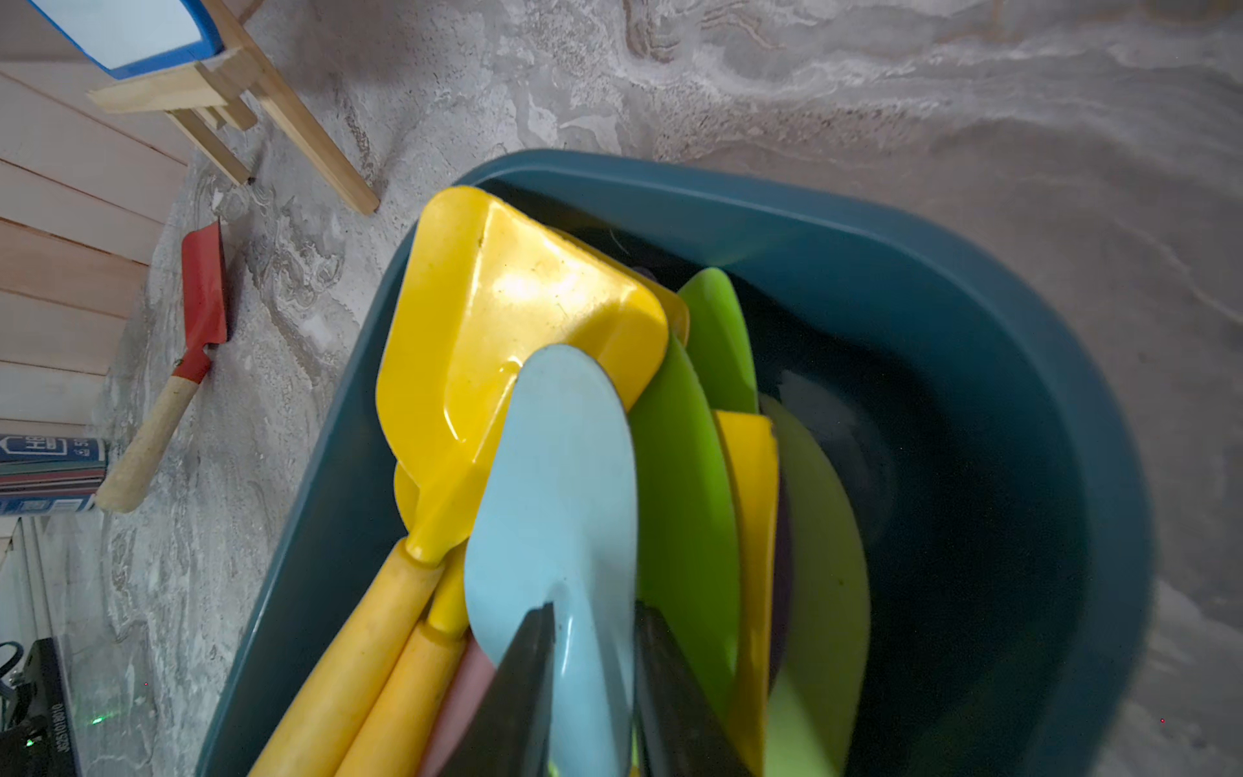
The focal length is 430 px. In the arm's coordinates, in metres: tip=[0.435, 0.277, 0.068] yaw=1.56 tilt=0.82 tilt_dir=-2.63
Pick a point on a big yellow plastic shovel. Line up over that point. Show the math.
Big yellow plastic shovel: at (502, 289)
Where the gripper would land: (678, 584)
Gap right in the picture ≈ -0.026 m
Gap up in the picture ≈ 0.078 m
Picture right, in the arm's axes = (cos(yaw), sin(yaw)) = (cos(1.56), sin(1.56)) = (0.011, 1.000)
Picture up, in the arm's axes = (-sin(yaw), cos(yaw)) = (-1.000, 0.011)
Move = gap right × picture right + gap up × picture up = -0.026 × (0.011, 1.000) + 0.078 × (-1.000, 0.011) = (-0.078, -0.025) m
Goal = tip + move = (0.435, 0.277) + (-0.078, -0.025) = (0.357, 0.252) m
Distance to move = √((-0.078)² + (-0.025)²) = 0.082 m
Lined up before moving (within 0.02 m)? 0.082 ≥ 0.02, so no
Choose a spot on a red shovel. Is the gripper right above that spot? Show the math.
Red shovel: at (123, 492)
Where the gripper would land: (678, 584)
Gap right in the picture ≈ -0.359 m
Gap up in the picture ≈ 0.023 m
Picture right, in the arm's axes = (cos(yaw), sin(yaw)) = (cos(1.56), sin(1.56)) = (0.011, 1.000)
Picture up, in the arm's axes = (-sin(yaw), cos(yaw)) = (-1.000, 0.011)
Move = gap right × picture right + gap up × picture up = -0.359 × (0.011, 1.000) + 0.023 × (-1.000, 0.011) = (-0.027, -0.359) m
Goal = tip + move = (0.435, 0.277) + (-0.027, -0.359) = (0.408, -0.082) m
Distance to move = √((-0.027)² + (-0.359)²) = 0.360 m
Lined up (within 0.02 m)? 0.360 ≥ 0.02, so no
